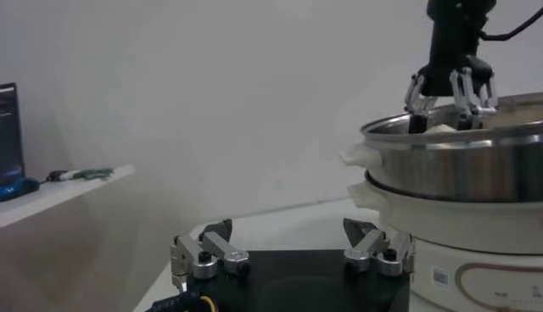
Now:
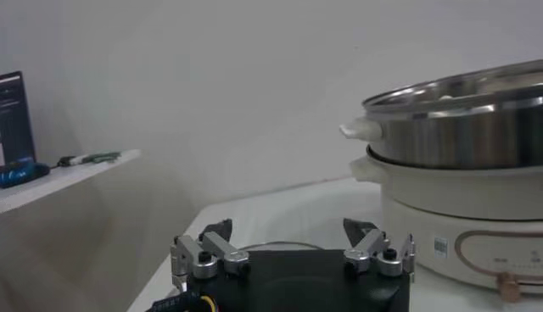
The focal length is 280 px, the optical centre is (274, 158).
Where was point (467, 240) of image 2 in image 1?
[468, 272]
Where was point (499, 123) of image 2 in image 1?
[497, 158]
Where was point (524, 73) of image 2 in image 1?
[516, 105]
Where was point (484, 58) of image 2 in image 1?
hidden
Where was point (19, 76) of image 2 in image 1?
[14, 88]
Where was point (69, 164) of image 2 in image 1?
[59, 179]
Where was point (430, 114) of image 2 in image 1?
[429, 146]
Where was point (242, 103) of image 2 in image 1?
[239, 122]
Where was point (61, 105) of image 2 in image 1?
[55, 118]
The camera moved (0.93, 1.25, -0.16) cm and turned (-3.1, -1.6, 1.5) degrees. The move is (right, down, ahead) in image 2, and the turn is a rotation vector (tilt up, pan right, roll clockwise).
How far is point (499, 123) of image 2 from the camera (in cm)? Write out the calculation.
In image 1: (497, 158)
Lens distortion: small
Without the rotation = (497, 158) rotated by (3.1, 1.6, -1.5) degrees = (510, 137)
Disparity in y = 137 - 123 = 14 px
Pixels from centre = 137 - 158 = -21 px
Depth = (focal length * move down - pixels from centre * move ahead) / disparity = (280 * 1.25 - (-21) * (-0.16)) / 14 = (350 - 3.36) / 14 = 346.64 / 14 = 24.8 cm
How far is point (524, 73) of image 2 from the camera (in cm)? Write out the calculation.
In image 1: (516, 105)
Lens distortion: small
Without the rotation = (516, 105) rotated by (3.1, 1.6, -1.5) degrees = (531, 81)
Disparity in y = 81 - 73 = 8 px, too small to triangulate
Estimated depth ≈ 42.1 cm
